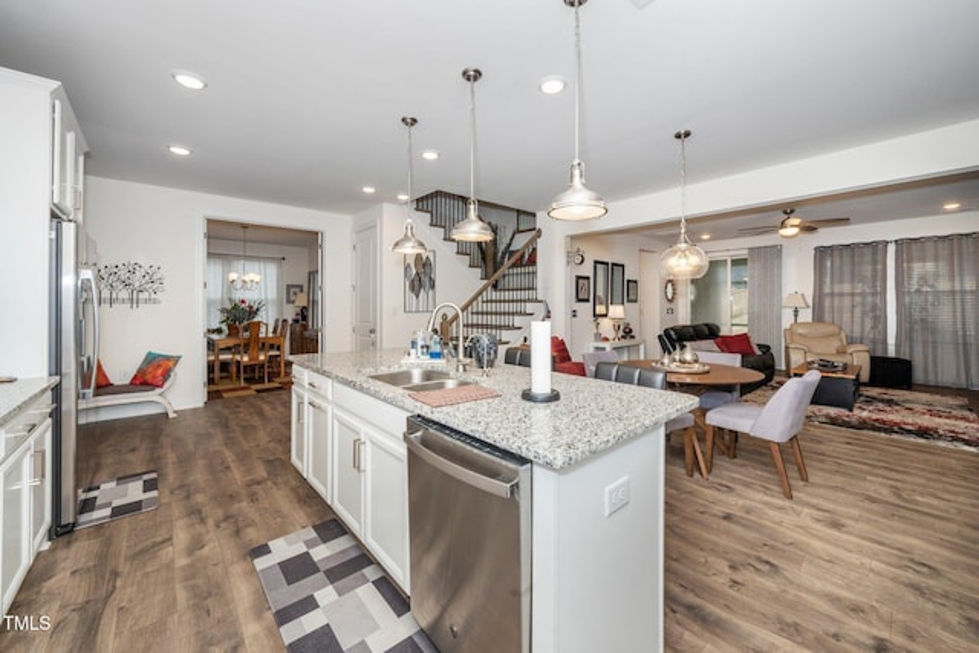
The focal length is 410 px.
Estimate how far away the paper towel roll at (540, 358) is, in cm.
163.7
